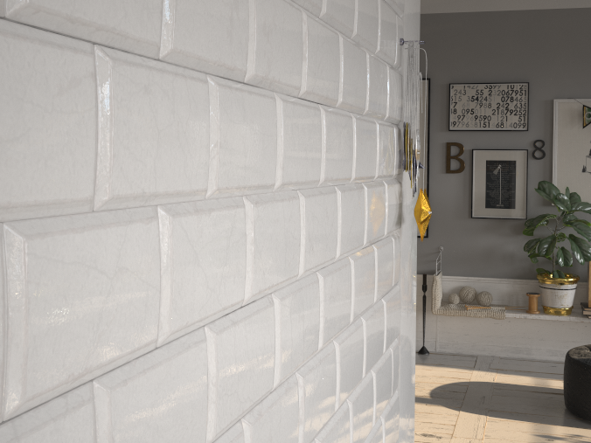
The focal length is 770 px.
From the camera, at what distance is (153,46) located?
62cm

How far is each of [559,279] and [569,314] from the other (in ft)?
0.95

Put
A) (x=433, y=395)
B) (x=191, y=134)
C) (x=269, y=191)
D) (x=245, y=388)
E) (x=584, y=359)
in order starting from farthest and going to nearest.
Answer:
(x=433, y=395), (x=584, y=359), (x=269, y=191), (x=245, y=388), (x=191, y=134)

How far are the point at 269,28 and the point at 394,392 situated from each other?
3.62 feet

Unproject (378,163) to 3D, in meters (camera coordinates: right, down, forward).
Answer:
(0.16, -0.11, 1.47)

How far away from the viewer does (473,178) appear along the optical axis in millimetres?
5827

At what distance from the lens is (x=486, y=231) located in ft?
19.2

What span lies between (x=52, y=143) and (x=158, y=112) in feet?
0.47

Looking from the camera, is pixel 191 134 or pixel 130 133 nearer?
pixel 130 133

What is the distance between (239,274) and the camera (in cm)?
81

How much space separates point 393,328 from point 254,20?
0.99 metres

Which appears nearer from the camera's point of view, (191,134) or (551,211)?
(191,134)

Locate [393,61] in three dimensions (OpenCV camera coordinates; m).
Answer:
(0.21, -0.34, 1.61)

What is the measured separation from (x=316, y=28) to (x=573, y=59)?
198 inches

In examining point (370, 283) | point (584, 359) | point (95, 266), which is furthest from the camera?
point (584, 359)

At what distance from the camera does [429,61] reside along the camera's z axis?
588 centimetres

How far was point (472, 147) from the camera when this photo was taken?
583 cm

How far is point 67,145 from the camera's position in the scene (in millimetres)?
512

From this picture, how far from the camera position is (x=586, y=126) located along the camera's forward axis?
551cm

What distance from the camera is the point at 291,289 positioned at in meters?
0.99

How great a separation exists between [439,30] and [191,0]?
17.9ft

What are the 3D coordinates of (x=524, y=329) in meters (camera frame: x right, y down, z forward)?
(1.74, 0.82, 5.82)

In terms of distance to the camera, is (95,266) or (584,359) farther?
(584,359)
